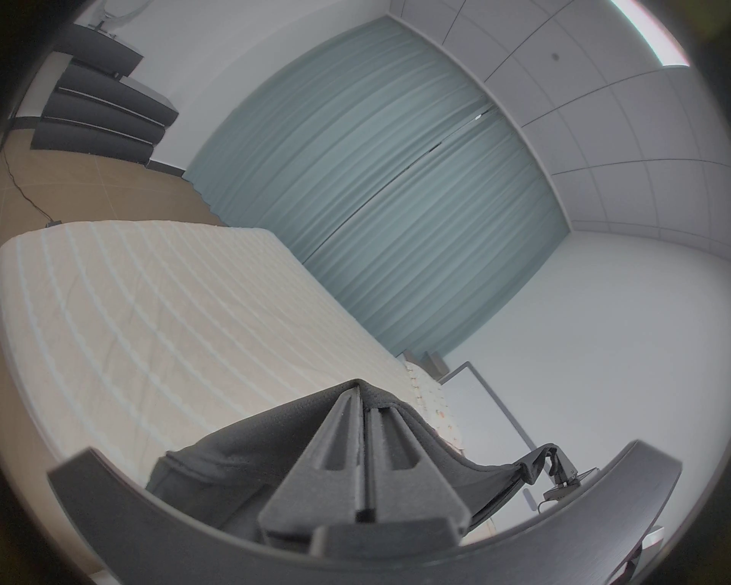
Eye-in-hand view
* **the spot at (469, 402) camera range:** 1.33 m
* **the spot at (404, 356) camera range:** 1.92 m
* **the spot at (509, 137) camera range:** 1.38 m
